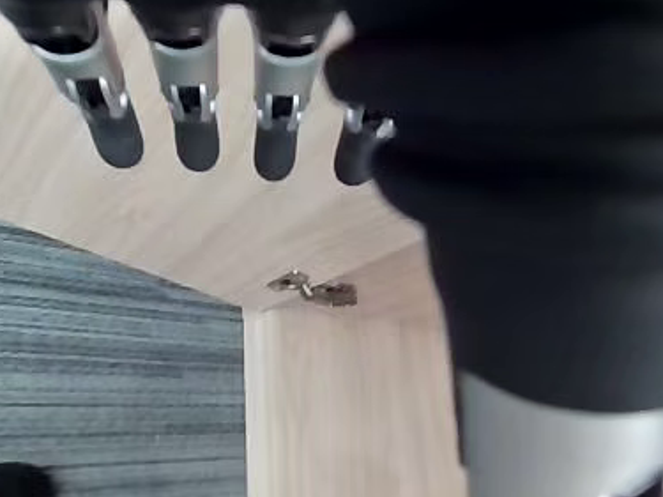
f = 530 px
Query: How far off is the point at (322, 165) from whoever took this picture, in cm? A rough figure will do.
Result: 36 centimeters
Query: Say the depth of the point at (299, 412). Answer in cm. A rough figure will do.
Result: 64 centimeters
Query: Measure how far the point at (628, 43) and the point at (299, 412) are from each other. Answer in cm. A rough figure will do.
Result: 64 centimeters
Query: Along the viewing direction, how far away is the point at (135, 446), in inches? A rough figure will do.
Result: 23 inches
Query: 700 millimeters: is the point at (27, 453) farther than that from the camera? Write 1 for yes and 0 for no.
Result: 0
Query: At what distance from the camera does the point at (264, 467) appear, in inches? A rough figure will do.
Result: 25 inches
